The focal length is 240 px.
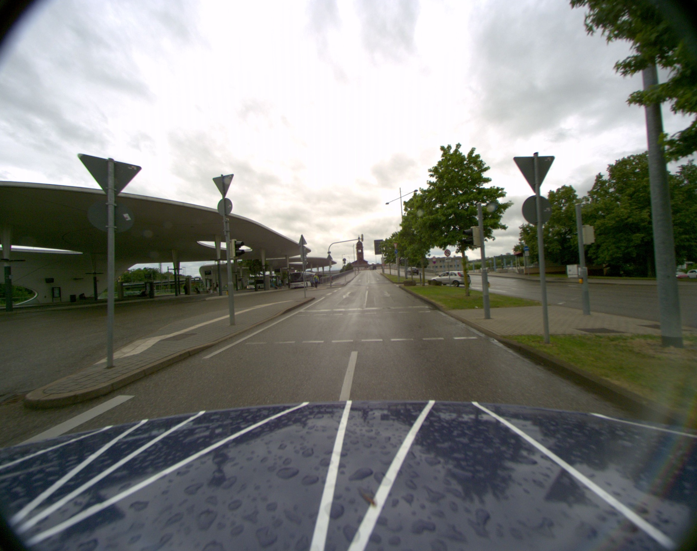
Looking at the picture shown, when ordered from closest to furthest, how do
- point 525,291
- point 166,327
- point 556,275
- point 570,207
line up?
point 166,327
point 525,291
point 570,207
point 556,275

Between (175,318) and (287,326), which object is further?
(175,318)

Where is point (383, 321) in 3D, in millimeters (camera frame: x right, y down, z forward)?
(1189, 1530, 8633)

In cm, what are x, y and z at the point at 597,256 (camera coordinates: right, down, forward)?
(3009, -264, 2976)

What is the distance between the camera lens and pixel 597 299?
1205 cm

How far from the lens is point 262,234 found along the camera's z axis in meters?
29.3

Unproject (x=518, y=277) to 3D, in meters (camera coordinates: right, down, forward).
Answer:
(22.33, -0.14, 32.52)

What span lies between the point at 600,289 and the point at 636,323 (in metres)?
12.8

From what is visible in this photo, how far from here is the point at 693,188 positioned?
20.4 metres

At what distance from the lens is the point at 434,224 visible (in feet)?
42.7

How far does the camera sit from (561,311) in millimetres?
9296

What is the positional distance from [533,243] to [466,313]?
27629 mm

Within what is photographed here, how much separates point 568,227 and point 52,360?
143 feet

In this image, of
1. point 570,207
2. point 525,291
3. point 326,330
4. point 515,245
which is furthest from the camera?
point 515,245

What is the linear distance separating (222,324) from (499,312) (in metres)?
10.2

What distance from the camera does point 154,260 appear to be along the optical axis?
44418 mm

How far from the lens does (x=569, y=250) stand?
28841 millimetres

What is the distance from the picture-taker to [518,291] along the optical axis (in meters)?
17.1

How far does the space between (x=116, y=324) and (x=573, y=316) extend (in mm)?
17620

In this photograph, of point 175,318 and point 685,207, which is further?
point 685,207

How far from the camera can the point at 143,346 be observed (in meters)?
6.45

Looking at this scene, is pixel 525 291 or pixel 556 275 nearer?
pixel 525 291

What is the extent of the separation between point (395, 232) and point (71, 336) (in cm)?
3818
